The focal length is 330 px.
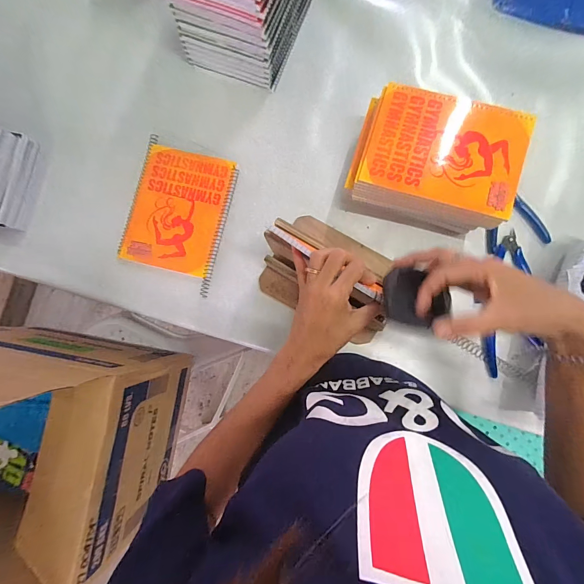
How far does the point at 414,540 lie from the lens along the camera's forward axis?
0.196 meters

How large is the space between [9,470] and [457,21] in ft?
3.671

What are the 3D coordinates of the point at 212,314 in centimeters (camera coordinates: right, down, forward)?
(-12.5, 3.5, 51.8)

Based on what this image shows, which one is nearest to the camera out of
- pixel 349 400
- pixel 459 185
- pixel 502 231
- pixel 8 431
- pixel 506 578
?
pixel 506 578

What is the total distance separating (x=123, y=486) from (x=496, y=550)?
1.777 feet

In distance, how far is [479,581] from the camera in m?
0.178

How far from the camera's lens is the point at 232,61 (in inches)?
20.16

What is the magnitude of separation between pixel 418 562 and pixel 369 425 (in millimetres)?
100

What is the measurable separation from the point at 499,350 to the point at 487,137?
0.292m

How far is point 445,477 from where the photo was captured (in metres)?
0.239

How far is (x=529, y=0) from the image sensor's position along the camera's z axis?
0.487 meters

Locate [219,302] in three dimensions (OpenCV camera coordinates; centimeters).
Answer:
(-11.5, 1.6, 52.1)

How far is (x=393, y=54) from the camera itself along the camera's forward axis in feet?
1.718

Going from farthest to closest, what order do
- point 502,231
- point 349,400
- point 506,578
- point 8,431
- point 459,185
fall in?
point 8,431 → point 502,231 → point 459,185 → point 349,400 → point 506,578

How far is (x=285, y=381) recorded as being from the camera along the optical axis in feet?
1.185

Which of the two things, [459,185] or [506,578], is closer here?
[506,578]

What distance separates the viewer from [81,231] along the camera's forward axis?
546mm

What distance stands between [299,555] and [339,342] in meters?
0.207

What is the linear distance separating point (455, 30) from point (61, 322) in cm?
145.7

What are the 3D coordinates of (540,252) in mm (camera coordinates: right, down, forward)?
(377, -61, 492)

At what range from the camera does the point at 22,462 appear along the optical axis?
63.0 centimetres

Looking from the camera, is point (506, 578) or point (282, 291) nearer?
point (506, 578)

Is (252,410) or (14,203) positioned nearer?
(252,410)
